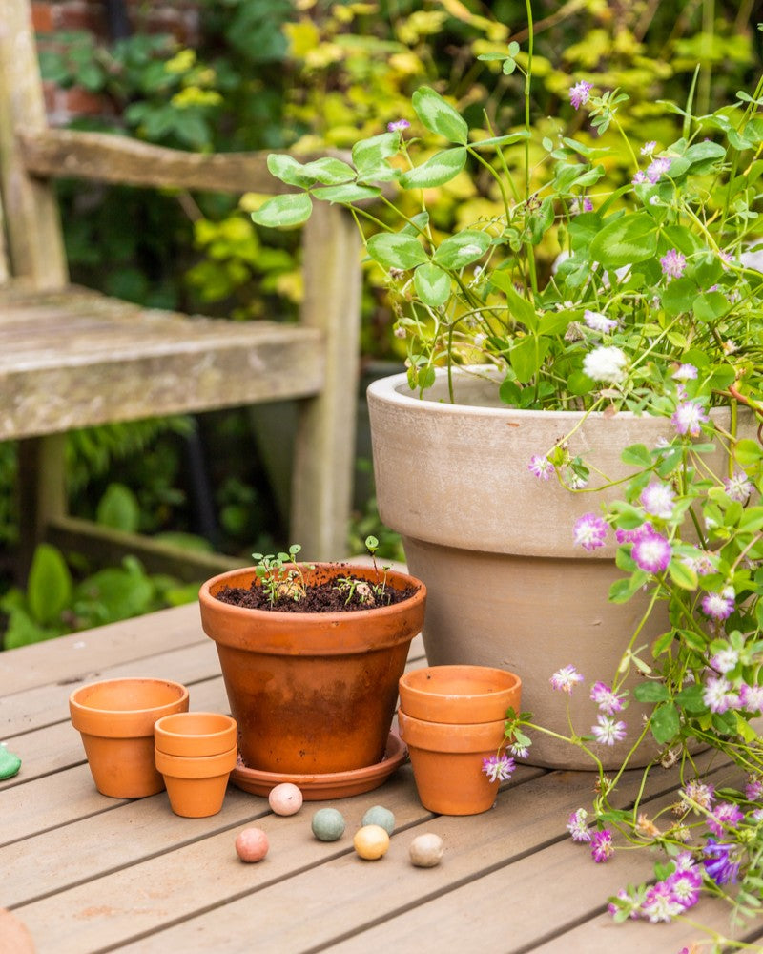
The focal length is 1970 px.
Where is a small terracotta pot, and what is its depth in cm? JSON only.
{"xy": [313, 674], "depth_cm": 136.0}
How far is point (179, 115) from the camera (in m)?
3.111
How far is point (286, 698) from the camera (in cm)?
136.8
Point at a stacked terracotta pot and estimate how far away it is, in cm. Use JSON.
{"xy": [455, 733], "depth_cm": 133.2}
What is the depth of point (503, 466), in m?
1.362
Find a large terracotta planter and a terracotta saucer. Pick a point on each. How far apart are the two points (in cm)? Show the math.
Large terracotta planter: at (510, 545), depth: about 137.2 cm
Terracotta saucer: at (326, 779), depth: about 137.1 cm
Offset in the image plane: about 20.8 cm
Depth offset = 137.2 - 137.1 = 0.1 cm
Straight-line distance = sqrt(offset in the image plane^2 + depth offset^2) = sqrt(20.8^2 + 0.1^2) = 20.8 cm
